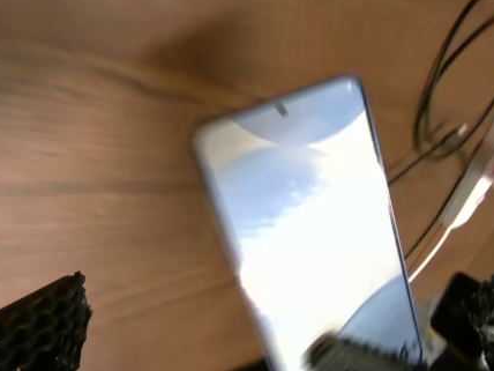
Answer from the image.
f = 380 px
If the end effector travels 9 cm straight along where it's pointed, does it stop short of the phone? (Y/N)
N.
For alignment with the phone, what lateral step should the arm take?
Right by 1.2 cm.
